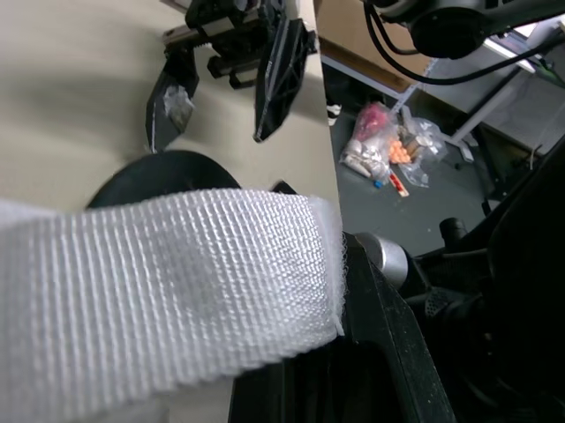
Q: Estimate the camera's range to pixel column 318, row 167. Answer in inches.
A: Roughly 11.2 inches.
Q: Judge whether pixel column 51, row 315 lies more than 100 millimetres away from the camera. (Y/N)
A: N
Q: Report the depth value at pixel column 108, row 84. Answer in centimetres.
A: Its depth is about 23.4 centimetres.
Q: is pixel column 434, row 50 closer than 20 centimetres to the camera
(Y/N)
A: N
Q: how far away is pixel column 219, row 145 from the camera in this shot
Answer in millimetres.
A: Roughly 247 millimetres from the viewpoint.
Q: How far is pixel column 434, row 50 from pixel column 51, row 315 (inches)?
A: Around 13.2 inches, point to point.
